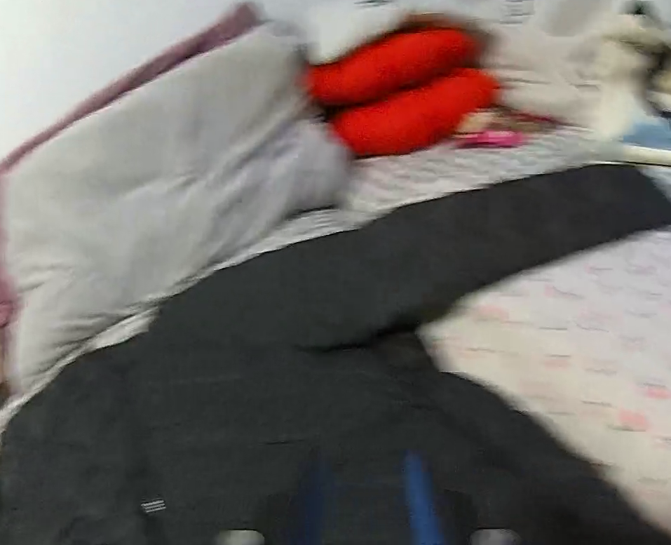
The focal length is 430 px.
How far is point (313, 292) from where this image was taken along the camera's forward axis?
1.548 feet

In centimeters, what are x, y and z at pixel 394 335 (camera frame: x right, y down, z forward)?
(5.3, 5.7, 38.6)

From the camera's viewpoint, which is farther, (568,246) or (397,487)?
(568,246)

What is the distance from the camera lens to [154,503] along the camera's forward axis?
1.132 feet

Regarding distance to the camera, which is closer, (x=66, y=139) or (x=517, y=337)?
(x=517, y=337)

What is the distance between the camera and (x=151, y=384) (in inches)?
18.39

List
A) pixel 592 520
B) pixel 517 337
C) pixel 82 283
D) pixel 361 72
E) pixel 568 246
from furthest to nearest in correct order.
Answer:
1. pixel 361 72
2. pixel 82 283
3. pixel 568 246
4. pixel 517 337
5. pixel 592 520

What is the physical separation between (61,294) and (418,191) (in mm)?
644

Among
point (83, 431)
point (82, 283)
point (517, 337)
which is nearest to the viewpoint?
point (517, 337)

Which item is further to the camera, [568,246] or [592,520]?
[568,246]

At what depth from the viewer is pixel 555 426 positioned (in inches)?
9.90

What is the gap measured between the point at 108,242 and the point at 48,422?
36.6 cm

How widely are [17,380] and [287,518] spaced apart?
2.811 ft

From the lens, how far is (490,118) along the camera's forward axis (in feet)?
2.38

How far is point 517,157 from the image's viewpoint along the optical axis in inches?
24.07

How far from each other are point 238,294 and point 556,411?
38.4 cm

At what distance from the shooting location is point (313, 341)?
0.42 meters

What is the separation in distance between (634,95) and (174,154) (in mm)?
821

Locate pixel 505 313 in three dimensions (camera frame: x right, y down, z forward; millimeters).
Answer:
(134, 30, 325)

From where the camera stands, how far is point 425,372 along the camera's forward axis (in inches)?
13.63

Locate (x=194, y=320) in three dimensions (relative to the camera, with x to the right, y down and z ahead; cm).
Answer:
(-17.6, 5.6, 52.0)

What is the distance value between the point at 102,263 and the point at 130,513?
1.627ft

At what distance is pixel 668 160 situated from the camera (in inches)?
16.42
